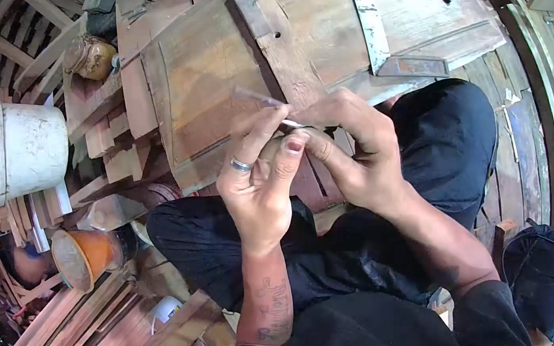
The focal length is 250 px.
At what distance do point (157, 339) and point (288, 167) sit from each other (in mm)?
480

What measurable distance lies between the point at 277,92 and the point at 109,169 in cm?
60.7

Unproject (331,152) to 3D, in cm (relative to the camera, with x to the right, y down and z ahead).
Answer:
(4.7, -1.7, 20.9)

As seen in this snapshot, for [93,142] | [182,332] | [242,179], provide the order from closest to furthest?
[242,179] → [182,332] → [93,142]

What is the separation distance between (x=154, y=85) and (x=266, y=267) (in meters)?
0.332

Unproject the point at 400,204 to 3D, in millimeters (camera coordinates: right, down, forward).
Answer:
(126, 31, 224)

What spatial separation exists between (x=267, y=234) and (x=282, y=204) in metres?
0.037

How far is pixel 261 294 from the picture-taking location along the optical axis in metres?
0.278

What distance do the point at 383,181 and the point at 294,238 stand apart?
26.1cm

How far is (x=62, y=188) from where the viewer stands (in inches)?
28.40

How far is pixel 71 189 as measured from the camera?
1.166 m

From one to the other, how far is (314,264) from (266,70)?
30.3cm

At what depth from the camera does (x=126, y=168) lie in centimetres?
59.4

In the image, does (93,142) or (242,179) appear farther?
(93,142)

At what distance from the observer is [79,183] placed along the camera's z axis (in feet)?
3.669

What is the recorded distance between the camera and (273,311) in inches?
11.49

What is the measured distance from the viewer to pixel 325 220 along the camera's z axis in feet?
1.571

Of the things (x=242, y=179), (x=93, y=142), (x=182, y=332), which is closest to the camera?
(x=242, y=179)

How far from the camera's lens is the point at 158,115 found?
36.1 centimetres

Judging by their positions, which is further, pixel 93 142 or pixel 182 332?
pixel 93 142

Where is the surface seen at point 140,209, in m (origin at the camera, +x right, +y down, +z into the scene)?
(-0.470, 0.127, 0.744)

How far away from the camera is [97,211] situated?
0.628 metres
